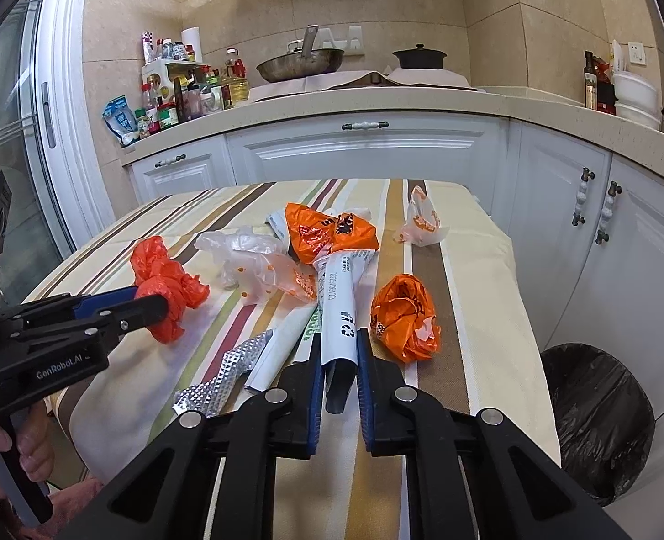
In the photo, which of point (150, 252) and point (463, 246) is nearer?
point (150, 252)

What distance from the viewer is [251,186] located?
1.797 feet

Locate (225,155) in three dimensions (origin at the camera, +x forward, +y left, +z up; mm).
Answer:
(711, 303, 326)

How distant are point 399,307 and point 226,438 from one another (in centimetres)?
12.0

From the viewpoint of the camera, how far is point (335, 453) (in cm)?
12.0

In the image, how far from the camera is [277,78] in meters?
0.766

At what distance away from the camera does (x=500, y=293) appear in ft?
0.654

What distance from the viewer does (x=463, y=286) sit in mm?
215

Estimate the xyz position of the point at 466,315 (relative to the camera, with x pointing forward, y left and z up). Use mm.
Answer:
(187, -98, -34)

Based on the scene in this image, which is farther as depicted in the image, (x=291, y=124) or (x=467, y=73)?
(x=467, y=73)

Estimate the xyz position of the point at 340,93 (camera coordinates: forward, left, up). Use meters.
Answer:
(0.595, -0.019, 0.436)

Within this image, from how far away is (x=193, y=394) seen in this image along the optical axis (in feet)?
0.465

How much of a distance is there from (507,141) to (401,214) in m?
0.575

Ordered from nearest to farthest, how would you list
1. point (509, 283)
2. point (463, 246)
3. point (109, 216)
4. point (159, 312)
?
point (159, 312)
point (509, 283)
point (463, 246)
point (109, 216)

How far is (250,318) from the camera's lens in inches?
8.42

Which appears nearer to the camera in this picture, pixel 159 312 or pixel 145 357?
pixel 159 312

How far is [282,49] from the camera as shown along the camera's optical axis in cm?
94.2

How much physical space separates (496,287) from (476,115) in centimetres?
62.8

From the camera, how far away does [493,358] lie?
0.500ft

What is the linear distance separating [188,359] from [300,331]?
90 millimetres

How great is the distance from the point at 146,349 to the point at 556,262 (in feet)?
2.377

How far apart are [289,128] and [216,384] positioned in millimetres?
685

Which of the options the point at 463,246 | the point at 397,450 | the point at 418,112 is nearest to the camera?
the point at 397,450
